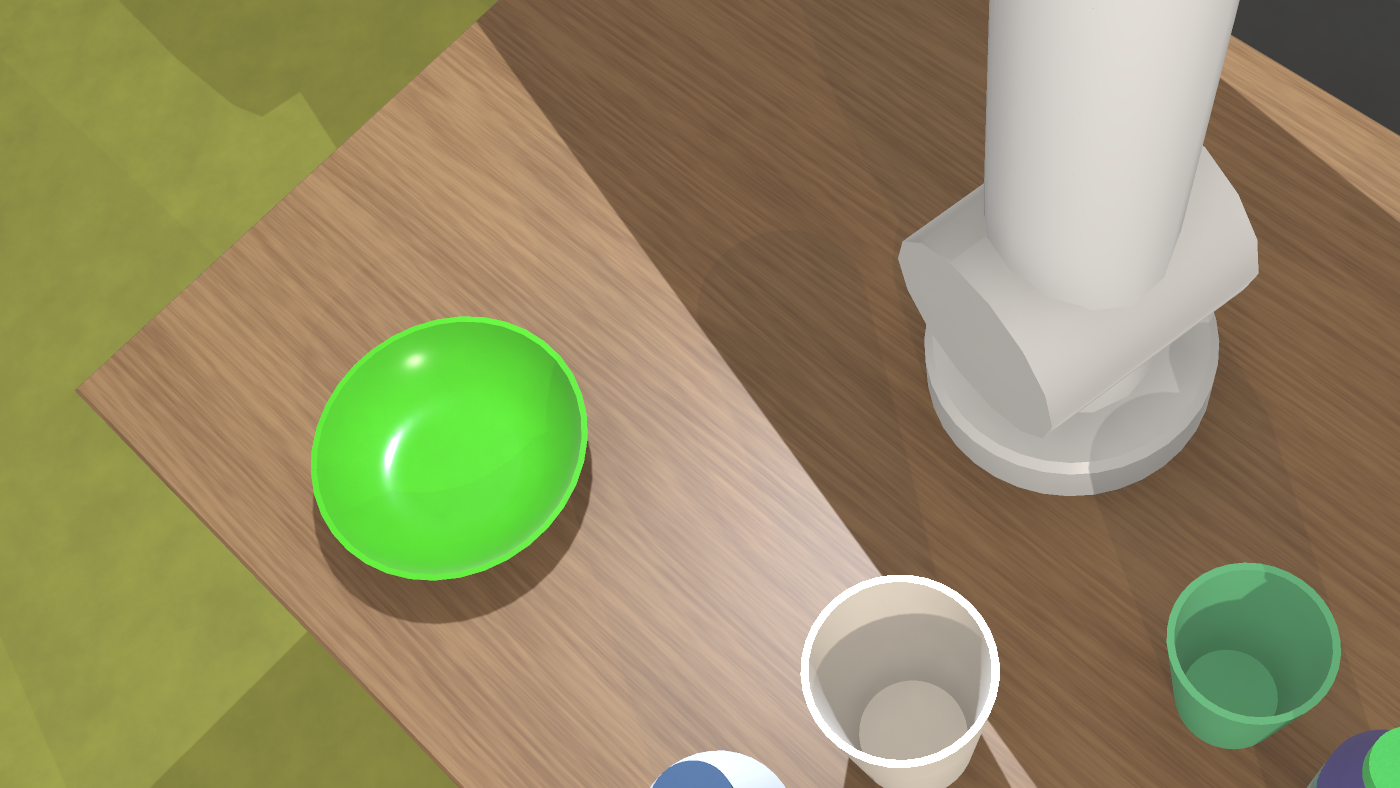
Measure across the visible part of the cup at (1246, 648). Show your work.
Real size ~ 7.0 cm
Opposite edges: (1174, 695), (1322, 599)
Apparent size = sqrt((1322 - 1174)**2 + (695 - 599)**2) = 176 px
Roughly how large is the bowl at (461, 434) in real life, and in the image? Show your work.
Real size ~ 13.8 cm
Opposite edges: (347, 549), (549, 347)
Apparent size = sqrt((549 - 347)**2 + (549 - 347)**2) = 286 px
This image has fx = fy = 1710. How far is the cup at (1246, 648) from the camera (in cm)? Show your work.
Distance = focal length * real size / apparent size = 1710 * 7.0 / 176 = 68.0 cm
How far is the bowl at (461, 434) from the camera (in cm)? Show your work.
Distance = focal length * real size / apparent size = 1710 * 13.8 / 286 = 82.5 cm
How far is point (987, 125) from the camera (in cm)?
63.4
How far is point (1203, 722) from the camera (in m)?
0.70
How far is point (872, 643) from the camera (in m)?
0.73
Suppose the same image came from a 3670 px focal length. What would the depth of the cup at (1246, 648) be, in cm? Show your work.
Distance = focal length * real size / apparent size = 3670 * 7.0 / 176 = 146.0 cm
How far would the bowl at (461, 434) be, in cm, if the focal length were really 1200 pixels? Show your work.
Distance = focal length * real size / apparent size = 1200 * 13.8 / 286 = 57.9 cm
